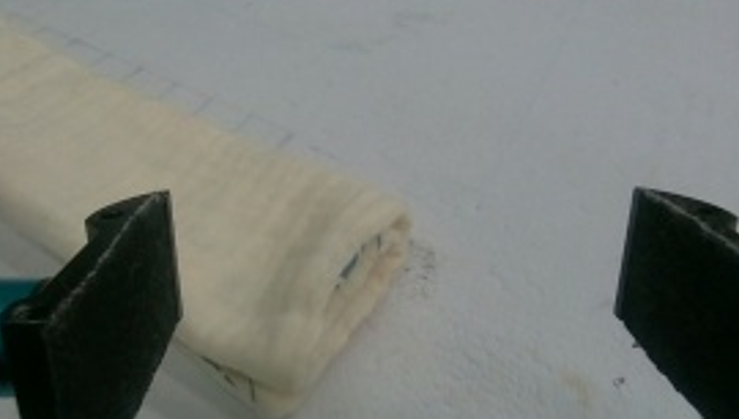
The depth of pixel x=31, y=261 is 7.1 in.
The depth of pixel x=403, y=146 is 9.2 in.
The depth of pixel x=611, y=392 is 6.7 in.
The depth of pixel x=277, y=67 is 10.3 in.
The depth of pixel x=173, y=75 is 9.9 in.
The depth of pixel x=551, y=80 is 10.8 in.
